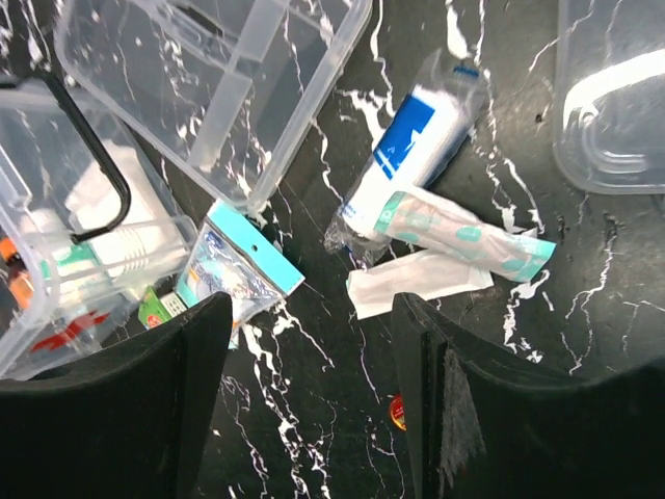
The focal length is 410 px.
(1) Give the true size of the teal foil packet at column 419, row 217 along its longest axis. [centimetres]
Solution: 8.6
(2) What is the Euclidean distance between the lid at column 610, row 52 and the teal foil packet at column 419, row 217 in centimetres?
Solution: 11.4
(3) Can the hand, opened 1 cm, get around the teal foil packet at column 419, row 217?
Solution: No
